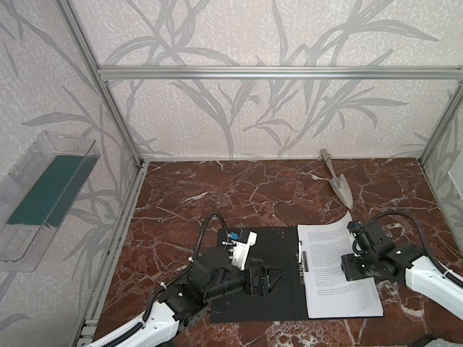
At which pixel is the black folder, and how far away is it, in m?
(286, 301), 0.871 m
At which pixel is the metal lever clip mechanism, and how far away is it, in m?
(303, 266), 0.923 m
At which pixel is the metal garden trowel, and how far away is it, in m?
(339, 183), 1.153 m
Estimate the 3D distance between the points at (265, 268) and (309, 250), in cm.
32.9
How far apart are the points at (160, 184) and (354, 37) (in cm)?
85.4
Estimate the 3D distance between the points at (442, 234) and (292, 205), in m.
0.52
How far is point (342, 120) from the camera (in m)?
1.15
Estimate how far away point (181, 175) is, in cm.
119.5
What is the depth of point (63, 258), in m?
0.84
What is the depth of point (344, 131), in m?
1.18
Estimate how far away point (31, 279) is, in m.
0.73
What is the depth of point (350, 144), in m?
1.24
